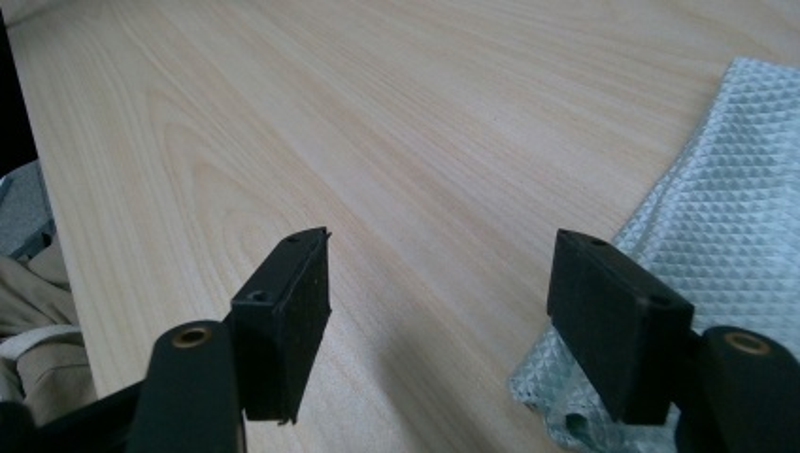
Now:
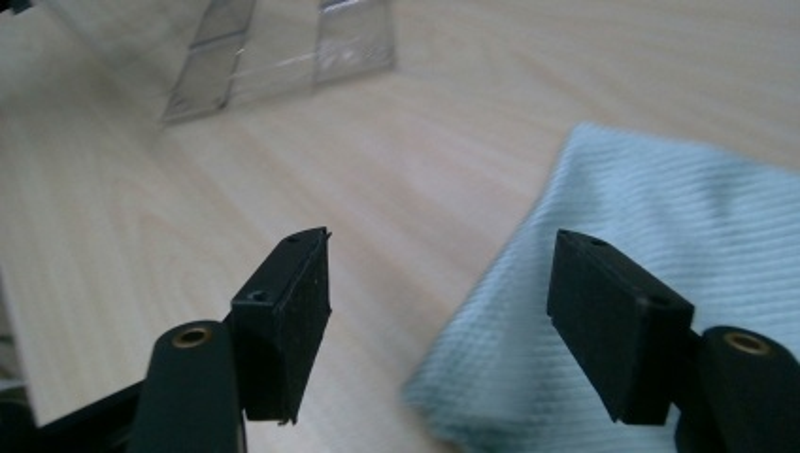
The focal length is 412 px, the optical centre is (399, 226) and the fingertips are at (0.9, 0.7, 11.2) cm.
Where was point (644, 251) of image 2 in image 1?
out of view
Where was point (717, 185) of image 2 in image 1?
out of view
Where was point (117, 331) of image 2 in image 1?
[172, 287]
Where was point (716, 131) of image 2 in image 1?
out of view
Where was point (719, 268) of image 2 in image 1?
out of view
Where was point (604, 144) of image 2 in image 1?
[779, 87]
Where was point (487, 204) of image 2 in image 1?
[610, 162]
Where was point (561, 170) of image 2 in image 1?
[714, 122]
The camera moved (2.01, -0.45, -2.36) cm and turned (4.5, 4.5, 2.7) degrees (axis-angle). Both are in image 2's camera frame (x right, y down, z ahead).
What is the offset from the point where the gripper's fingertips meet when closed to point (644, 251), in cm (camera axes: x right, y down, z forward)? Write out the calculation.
Match in image 1: out of view, so can't triangulate
Depth by eye: about 12.6 cm
Right of the camera = (x - centre x) * depth / focal length = (644 - 399) * 12.6 / 412 = 7.5 cm
Down from the camera = (y - centre y) * depth / focal length = (251 - 226) * 12.6 / 412 = 0.8 cm
From the fingertips = (right, down, depth) - fingertips = (7.5, 0.8, 12.6) - (0.9, 0.7, 11.2) = (6.6, 0.1, 1.4) cm
Would the fingertips close on that exact spot? no
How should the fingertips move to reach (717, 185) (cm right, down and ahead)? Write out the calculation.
Match in image 1: out of view, so can't triangulate
Depth by eye: about 12.9 cm
Right of the camera = (x - centre x) * depth / focal length = (717 - 399) * 12.9 / 412 = 10.0 cm
Down from the camera = (y - centre y) * depth / focal length = (185 - 226) * 12.9 / 412 = -1.3 cm
From the fingertips = (right, down, depth) - fingertips = (10.0, -1.3, 12.9) - (0.9, 0.7, 11.2) = (9.1, -2.0, 1.7) cm
Would the fingertips close on that exact spot? no
